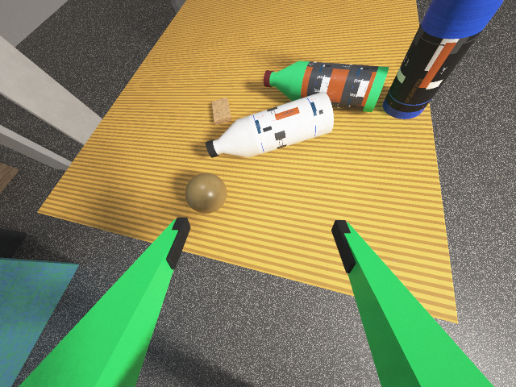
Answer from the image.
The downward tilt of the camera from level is 63 deg.
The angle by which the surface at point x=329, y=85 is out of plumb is 36 deg.
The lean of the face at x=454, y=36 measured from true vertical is 0 deg.
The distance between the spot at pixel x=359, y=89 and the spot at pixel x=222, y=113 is 27 cm.
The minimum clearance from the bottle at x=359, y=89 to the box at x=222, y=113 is 9 cm.
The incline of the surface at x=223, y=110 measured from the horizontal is 1 deg.
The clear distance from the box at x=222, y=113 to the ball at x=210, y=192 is 15 cm.
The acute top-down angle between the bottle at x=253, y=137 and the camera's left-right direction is 13 deg.
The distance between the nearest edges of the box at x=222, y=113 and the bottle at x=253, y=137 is 6 cm.
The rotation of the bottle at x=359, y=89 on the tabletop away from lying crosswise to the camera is 24 deg.
